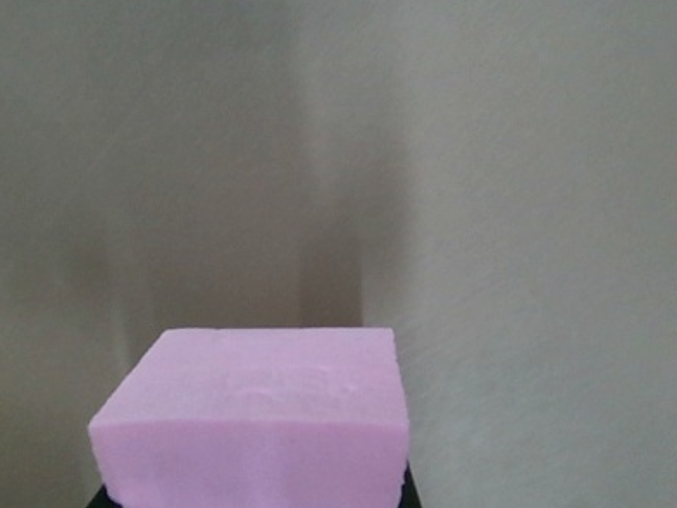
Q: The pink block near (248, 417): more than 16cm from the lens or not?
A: nope
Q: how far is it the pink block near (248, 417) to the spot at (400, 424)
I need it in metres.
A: approx. 0.028m
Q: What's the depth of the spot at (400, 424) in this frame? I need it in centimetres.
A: approx. 12.3cm
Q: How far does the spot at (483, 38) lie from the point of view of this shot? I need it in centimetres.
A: approx. 20.1cm
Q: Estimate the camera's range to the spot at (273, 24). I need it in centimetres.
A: approx. 19.8cm
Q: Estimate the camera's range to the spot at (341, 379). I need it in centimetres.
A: approx. 13.8cm
